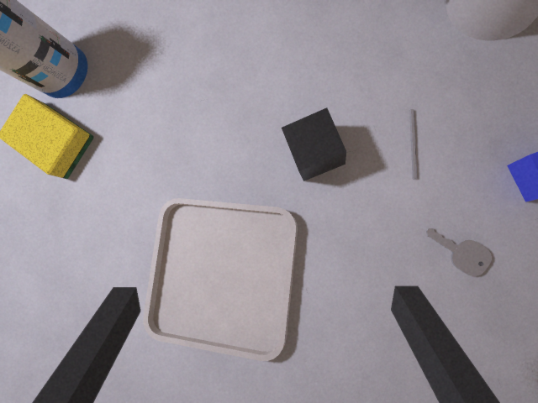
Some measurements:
Aligning the claw with pixel (x=491, y=368) in the gripper's frame takes 18.5 cm to the right and 15.9 cm down.
The driver bit lies ahead of the gripper tips, along the gripper axis, by 21.0 cm.
The off-center distance of the tray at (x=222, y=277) from the gripper centerline is 4.4 cm to the left.
The lateral shift required before the jaws line up with the driver bit is 13.6 cm to the right.
